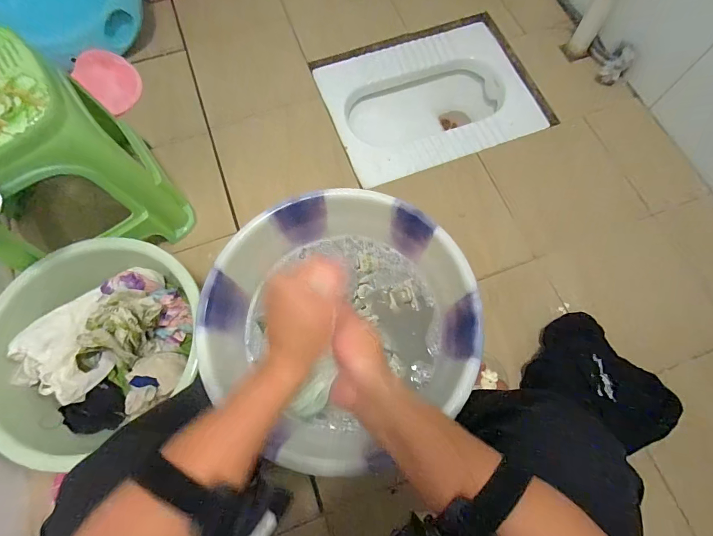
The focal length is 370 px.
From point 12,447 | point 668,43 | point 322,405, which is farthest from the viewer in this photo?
point 668,43

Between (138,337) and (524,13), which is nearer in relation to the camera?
(138,337)

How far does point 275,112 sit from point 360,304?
52.7 cm

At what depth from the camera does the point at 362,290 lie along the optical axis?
74.7 centimetres

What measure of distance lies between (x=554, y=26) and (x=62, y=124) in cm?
108.9

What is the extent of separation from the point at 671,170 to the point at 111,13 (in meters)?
1.344

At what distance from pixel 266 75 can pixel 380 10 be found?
0.371 m

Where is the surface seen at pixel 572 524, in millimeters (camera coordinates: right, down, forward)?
(138, 164, 239)

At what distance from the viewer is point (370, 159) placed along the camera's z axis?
0.888 metres

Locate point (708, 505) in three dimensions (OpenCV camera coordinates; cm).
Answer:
(57.5, 38.7, 61.0)

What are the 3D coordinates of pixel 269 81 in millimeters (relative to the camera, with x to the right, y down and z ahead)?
(-220, -470, 945)

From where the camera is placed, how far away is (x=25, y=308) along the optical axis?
0.650m

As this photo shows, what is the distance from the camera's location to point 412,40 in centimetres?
99.8

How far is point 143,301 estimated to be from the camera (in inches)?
25.94

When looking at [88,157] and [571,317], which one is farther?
[571,317]

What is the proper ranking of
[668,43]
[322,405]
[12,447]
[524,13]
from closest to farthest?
[322,405], [12,447], [668,43], [524,13]

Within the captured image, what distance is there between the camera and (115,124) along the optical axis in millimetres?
742

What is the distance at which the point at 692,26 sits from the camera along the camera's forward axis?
0.753 meters

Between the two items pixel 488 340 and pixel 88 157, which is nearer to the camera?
pixel 88 157

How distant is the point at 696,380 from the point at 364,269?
0.630m

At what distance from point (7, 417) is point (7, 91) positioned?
0.513 metres

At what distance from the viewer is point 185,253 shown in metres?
0.824

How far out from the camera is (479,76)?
0.961 m
